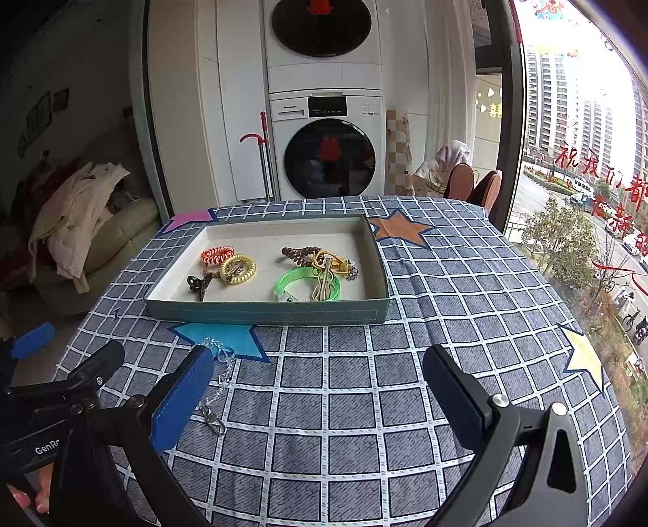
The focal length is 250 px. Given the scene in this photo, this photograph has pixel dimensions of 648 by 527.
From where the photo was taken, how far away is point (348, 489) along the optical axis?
0.129 m

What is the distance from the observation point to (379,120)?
3.634ft

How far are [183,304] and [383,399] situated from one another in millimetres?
227

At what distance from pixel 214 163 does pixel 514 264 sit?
1.182 m

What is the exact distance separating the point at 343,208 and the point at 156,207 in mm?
1077

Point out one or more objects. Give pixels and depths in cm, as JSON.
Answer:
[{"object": "clasp", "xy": [211, 418], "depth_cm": 17.8}, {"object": "shallow grey-green tray", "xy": [267, 314], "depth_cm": 25.4}]

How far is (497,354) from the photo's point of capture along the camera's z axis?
0.673ft

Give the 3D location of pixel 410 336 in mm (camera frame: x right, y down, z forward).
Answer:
(96, 61, 240)

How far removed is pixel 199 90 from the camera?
0.750 metres

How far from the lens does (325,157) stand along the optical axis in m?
1.223

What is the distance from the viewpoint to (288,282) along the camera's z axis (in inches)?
12.25

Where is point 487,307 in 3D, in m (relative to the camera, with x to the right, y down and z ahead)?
(0.214, 0.038, 0.260)

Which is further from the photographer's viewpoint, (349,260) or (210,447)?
(349,260)

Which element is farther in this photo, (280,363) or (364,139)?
(364,139)

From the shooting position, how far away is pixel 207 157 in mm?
945

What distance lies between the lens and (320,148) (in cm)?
119.3

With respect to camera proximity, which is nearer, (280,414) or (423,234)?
(280,414)

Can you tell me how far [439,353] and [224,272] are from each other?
29.9 centimetres
